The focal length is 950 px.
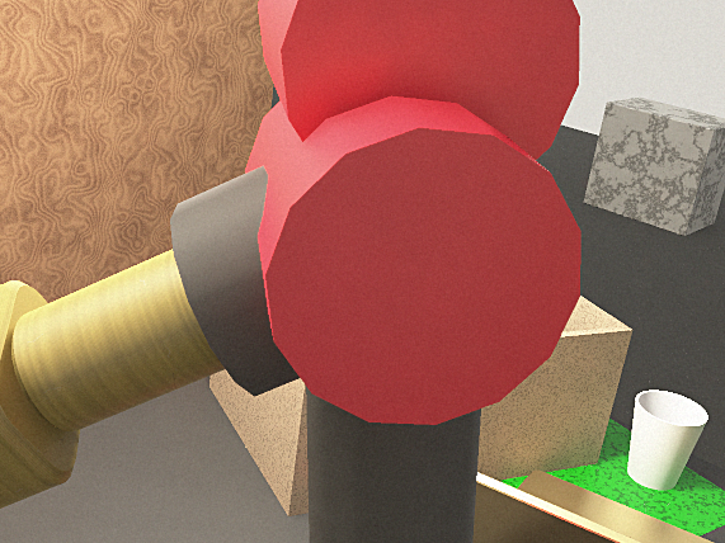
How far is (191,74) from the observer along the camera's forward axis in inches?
53.45

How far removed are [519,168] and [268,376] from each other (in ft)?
0.380

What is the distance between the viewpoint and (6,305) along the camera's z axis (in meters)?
0.366

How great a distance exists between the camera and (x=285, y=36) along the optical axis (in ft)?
0.998

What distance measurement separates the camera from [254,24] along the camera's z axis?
1417 millimetres

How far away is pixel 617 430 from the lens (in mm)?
1171

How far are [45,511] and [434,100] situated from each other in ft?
2.307

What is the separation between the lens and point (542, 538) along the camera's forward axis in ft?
2.356

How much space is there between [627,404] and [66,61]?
186.7cm

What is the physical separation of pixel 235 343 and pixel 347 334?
1.74 inches

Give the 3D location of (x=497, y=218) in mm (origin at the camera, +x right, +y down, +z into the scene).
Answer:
(41, -16, 294)

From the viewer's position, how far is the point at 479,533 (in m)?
0.772

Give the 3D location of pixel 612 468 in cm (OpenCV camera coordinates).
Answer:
(28.4, 22.4, 108.7)

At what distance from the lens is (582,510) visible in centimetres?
98.0

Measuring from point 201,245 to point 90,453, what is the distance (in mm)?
718

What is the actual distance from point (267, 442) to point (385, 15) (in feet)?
2.346

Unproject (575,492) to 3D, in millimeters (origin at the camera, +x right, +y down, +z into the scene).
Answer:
(225, 234, 1009)

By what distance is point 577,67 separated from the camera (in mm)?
324
